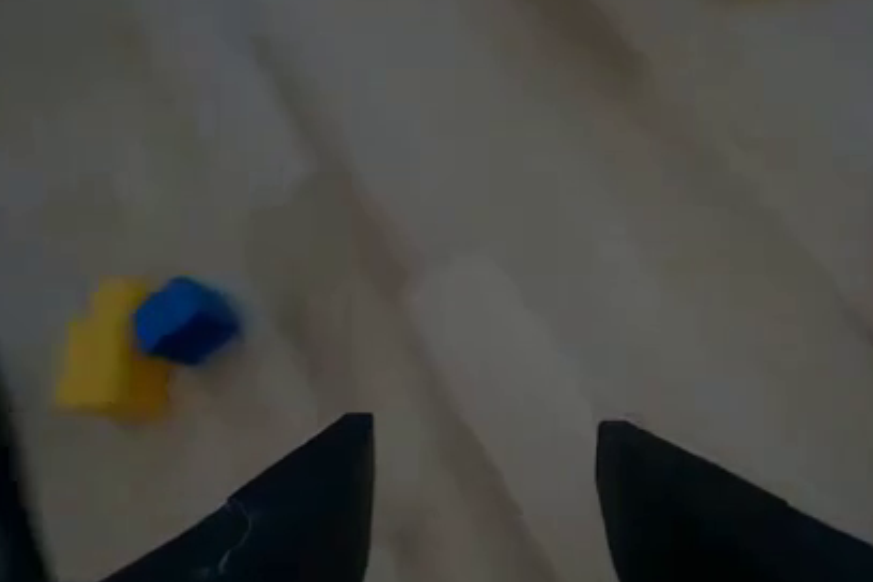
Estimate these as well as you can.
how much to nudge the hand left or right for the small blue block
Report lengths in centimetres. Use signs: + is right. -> -11.1
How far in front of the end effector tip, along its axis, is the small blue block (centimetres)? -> 17.0
